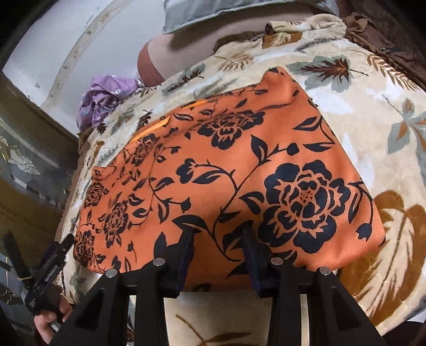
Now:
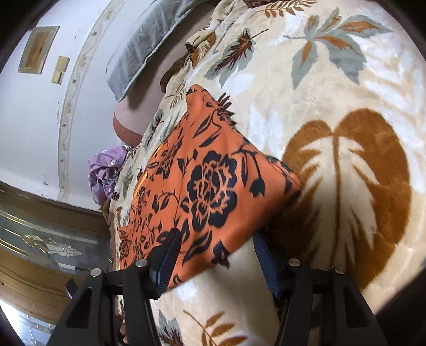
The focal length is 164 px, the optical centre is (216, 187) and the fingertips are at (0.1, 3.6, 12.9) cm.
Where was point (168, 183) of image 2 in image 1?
[224, 157]
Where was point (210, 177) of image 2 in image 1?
[312, 191]
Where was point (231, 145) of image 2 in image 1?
[348, 173]
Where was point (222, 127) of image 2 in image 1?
[336, 144]
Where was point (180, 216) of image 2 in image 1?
[239, 211]
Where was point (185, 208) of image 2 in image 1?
[253, 205]
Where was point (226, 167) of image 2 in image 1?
[338, 192]
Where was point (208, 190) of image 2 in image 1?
[298, 201]
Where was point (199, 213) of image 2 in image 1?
[277, 222]
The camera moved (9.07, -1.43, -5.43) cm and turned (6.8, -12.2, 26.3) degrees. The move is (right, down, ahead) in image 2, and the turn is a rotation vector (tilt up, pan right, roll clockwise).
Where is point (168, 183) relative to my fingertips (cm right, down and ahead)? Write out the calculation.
Same point in image 1: (224, 157)
Lens distortion: small
Corrected for the turn = (224, 157) rotated by (-6.8, 12.2, -26.3) degrees = (248, 167)
Disparity in x = 248 − 168 = 80 px
Pixels from centre = 248 − 216 = 32 px
Depth = (focal length × move right − pixels from centre × move ahead) / disparity = (164 × 9.07 − 32 × (-5.43)) / 80 = (1487.48 − (-173.76)) / 80 = 1661.24 / 80 = 20.8 cm
Right of the camera = (x − centre x) × depth / focal length = (168 − 216) × 20.8 / 164 = -6.1 cm
Down from the camera = (y − centre y) × depth / focal length = (183 − 187) × 20.8 / 164 = -0.5 cm
From the fingertips = (right, down, depth) − fingertips = (-6.1, -0.5, 20.8) − (0.1, 3.6, 12.9) = (-6.2, -4.1, 7.9) cm
Would the fingertips close on that exact spot? no
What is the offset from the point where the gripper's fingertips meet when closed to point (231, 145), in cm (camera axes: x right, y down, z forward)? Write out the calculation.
Same point in image 1: (348, 173)
Lens distortion: too large to triangulate
Depth by eye ≈ 12.9 cm
Right of the camera = (x − centre x) × depth / focal length = (231 − 216) × 12.9 / 164 = 1.2 cm
Down from the camera = (y − centre y) × depth / focal length = (145 − 187) × 12.9 / 164 = -3.3 cm
From the fingertips = (right, down, depth) − fingertips = (1.2, -3.3, 12.9) − (0.1, 3.6, 12.9) = (1.1, -6.9, 0.0) cm
Would the fingertips close on that exact spot? no
